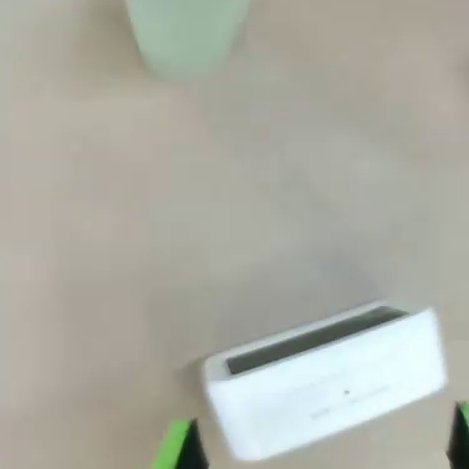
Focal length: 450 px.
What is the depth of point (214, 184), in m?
0.289
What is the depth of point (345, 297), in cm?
31.0
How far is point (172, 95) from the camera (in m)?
0.281
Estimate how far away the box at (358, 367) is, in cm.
25.3
